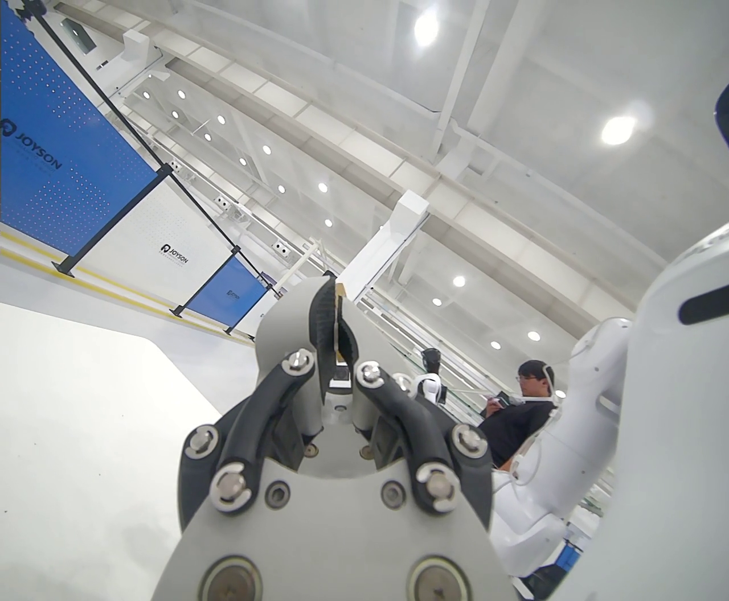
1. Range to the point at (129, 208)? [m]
2.10 meters.
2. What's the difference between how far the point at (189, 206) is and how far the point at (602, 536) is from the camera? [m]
2.36 meters.
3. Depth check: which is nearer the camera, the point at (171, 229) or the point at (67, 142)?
The point at (67, 142).
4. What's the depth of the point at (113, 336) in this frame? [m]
0.55 meters.
